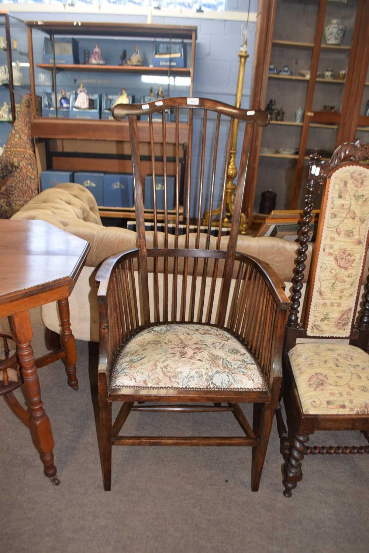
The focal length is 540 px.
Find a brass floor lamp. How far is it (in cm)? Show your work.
Position in the image: (232, 158)
Edge pixels: (226, 226), (245, 38)
Size in the image = sqrt((245 - 226)^2 + (226 - 38)^2) = 189 px
Real size: about 126.8 cm
Depth = focal length * real size / size in the image = 540 * 126.8 / 189 = 362.3 cm
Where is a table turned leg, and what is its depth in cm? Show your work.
Position in the image: (34, 393)
Edge pixels: (17, 314), (55, 483)
Size in the image = sqrt((55 - 17)^2 + (483 - 314)^2) = 173 px
Real size: about 56.7 cm
Depth = focal length * real size / size in the image = 540 * 56.7 / 173 = 177.0 cm
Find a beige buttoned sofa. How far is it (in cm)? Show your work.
Position in the image: (113, 240)
Edge pixels: (14, 218), (308, 265)
Size in the image = sqrt((308 - 14)^2 + (265 - 218)^2) = 298 px
Real size: about 122.2 cm
Depth = focal length * real size / size in the image = 540 * 122.2 / 298 = 221.4 cm
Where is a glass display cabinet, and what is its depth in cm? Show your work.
Position in the image: (94, 92)
Edge pixels: (79, 182), (127, 24)
Size in the image = sqrt((127 - 79)^2 + (182 - 24)^2) = 165 px
Real size: about 112.9 cm
Depth = focal length * real size / size in the image = 540 * 112.9 / 165 = 369.5 cm
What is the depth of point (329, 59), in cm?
356.7
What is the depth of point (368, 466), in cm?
197.0
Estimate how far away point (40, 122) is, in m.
3.655
